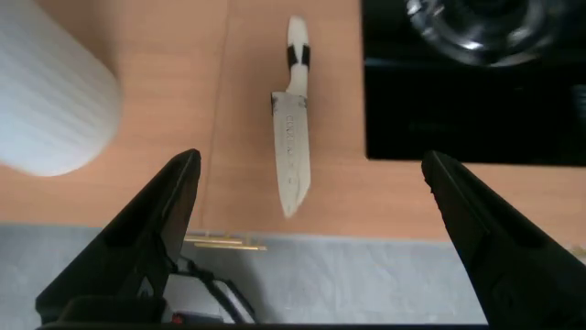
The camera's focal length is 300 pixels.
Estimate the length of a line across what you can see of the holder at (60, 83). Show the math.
Actual span ≈ 16.2 cm
Edge pixels: (60, 27), (60, 173)
Span in the image = 173 − 27 = 146 px
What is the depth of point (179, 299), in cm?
106.9
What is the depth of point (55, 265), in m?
1.11
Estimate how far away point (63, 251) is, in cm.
112.0
